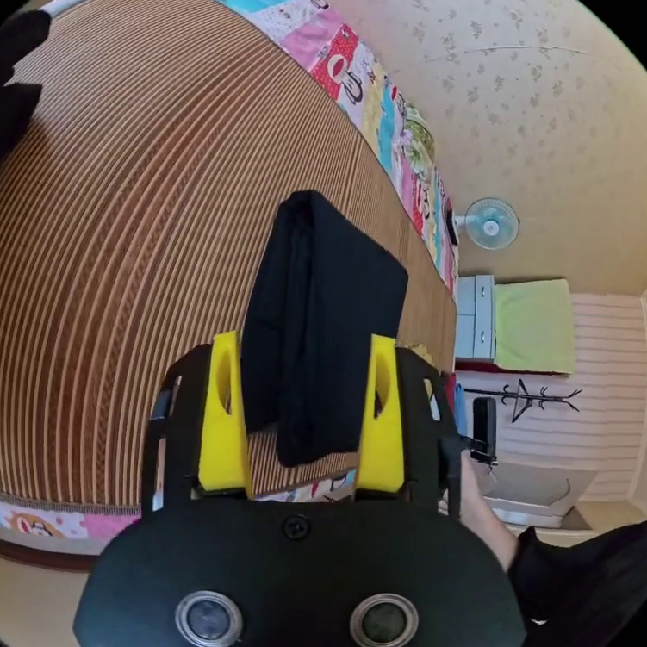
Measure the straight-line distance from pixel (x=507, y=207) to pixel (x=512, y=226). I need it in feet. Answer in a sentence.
The direct distance between pixel (x=507, y=207) and pixel (x=512, y=226) works out to 0.5 ft.

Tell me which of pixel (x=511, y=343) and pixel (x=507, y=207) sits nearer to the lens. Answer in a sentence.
Looking at pixel (x=511, y=343) and pixel (x=507, y=207), the camera sits closer to pixel (x=507, y=207).

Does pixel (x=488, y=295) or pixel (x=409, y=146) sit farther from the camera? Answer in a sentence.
In terms of distance to the camera, between pixel (x=488, y=295) and pixel (x=409, y=146) the larger belongs to pixel (x=488, y=295).

